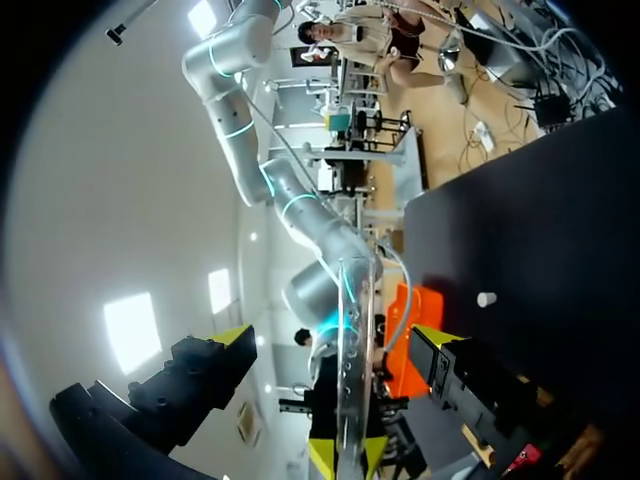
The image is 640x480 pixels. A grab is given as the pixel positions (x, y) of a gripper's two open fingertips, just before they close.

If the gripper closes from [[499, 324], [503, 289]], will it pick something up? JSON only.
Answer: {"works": false, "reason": "misses"}

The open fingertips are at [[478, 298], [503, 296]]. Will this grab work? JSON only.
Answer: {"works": true}

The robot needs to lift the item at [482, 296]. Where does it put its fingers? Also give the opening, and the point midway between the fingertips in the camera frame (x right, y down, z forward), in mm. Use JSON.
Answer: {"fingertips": [[489, 285], [491, 311]], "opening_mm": 41, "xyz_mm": [245, 74, 253]}

